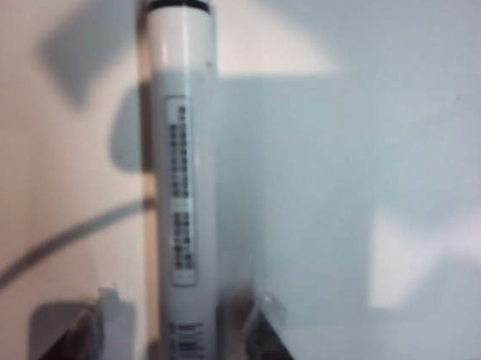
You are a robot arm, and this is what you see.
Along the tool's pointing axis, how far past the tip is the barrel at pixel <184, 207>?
0.7 cm
